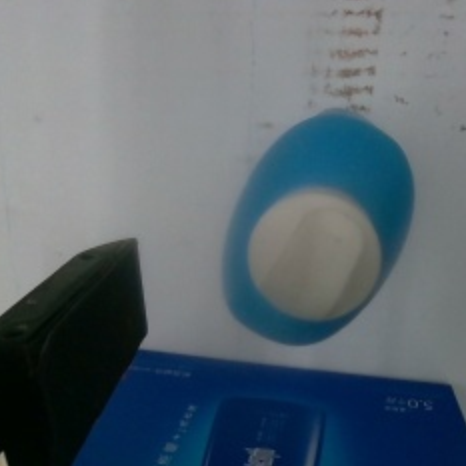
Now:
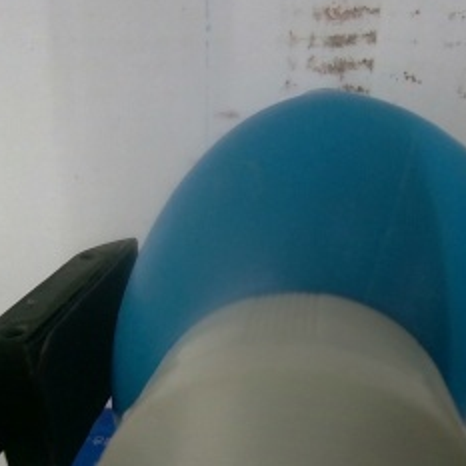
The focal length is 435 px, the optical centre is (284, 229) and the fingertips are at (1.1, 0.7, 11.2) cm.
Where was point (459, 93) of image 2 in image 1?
[436, 111]
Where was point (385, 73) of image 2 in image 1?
[381, 96]
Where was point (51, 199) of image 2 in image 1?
[131, 188]
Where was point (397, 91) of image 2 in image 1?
[390, 109]
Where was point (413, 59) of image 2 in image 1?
[402, 86]
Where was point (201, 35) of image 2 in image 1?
[247, 67]
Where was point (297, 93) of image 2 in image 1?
[317, 110]
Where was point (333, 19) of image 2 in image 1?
[343, 57]
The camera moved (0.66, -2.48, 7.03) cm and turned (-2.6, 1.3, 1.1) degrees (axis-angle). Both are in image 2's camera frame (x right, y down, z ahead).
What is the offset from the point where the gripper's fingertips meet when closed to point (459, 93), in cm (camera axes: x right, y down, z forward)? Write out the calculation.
Match in image 1: (436, 111)
Lens distortion: small
With the camera's turn undone = (436, 111) rotated by (2.6, -1.3, -1.1) degrees = (425, 88)
Parallax in x = 425 - 459 = -34 px
Pixels from centre = 425 - 284 = 141 px
Depth = (focal length * move right - pixels from centre * move ahead) / parallax = (435 * 0.66 - 141 * 7.03) / (-34) = (287.1 - 991.23) / (-34) = -704.13 / (-34) = 20.7 cm
Right of the camera = (x - centre x) * depth / focal length = (459 - 284) * 20.7 / 435 = 8.3 cm
Down from the camera = (y - centre y) * depth / focal length = (93 - 229) * 20.7 / 435 = -6.5 cm
From the fingertips = (right, down, depth) - fingertips = (8.3, -6.5, 20.7) - (1.1, 0.7, 11.2) = (7.2, -7.2, 9.5) cm
Between the fingers? no
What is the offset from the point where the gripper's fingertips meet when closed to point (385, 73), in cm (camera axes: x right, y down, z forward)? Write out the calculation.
Match in image 1: (381, 96)
Lens distortion: small
With the camera's turn undone = (381, 96) rotated by (2.6, -1.3, -1.1) degrees = (369, 73)
Parallax in x = 369 - 385 = -16 px
Pixels from centre = 369 - 284 = 85 px
Depth = (focal length * move right - pixels from centre * move ahead) / parallax = (435 * 0.66 - 85 * 7.03) / (-16) = (287.1 - 597.55) / (-16) = -310.45 / (-16) = 19.4 cm
Right of the camera = (x - centre x) * depth / focal length = (385 - 284) * 19.4 / 435 = 4.5 cm
Down from the camera = (y - centre y) * depth / focal length = (73 - 229) * 19.4 / 435 = -7.0 cm
From the fingertips = (right, down, depth) - fingertips = (4.5, -7.0, 19.4) - (1.1, 0.7, 11.2) = (3.4, -7.7, 8.2) cm
Between the fingers? no
